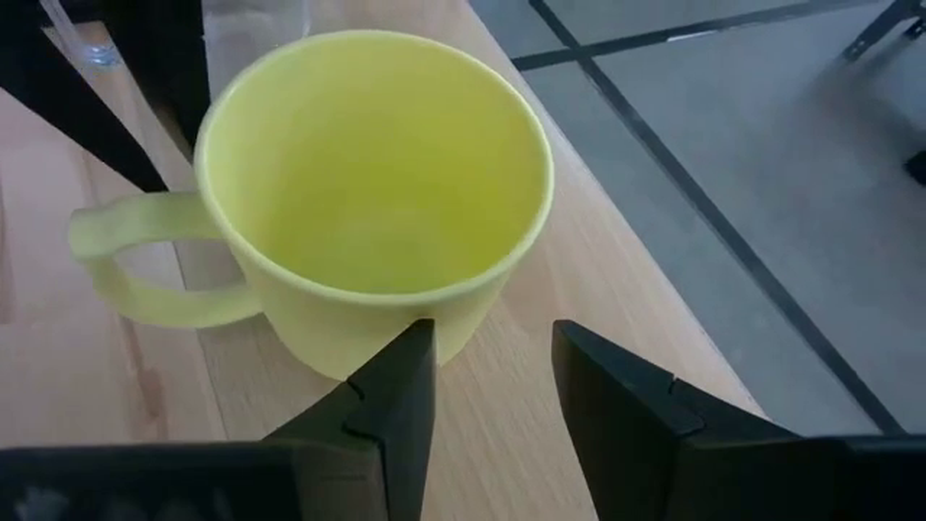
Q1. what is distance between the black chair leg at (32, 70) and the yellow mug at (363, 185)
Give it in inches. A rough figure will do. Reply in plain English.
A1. Going straight from the black chair leg at (32, 70) to the yellow mug at (363, 185) covers 4 in.

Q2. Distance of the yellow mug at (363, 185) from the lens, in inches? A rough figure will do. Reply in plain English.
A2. The camera sees the yellow mug at (363, 185) at a depth of 7 in.

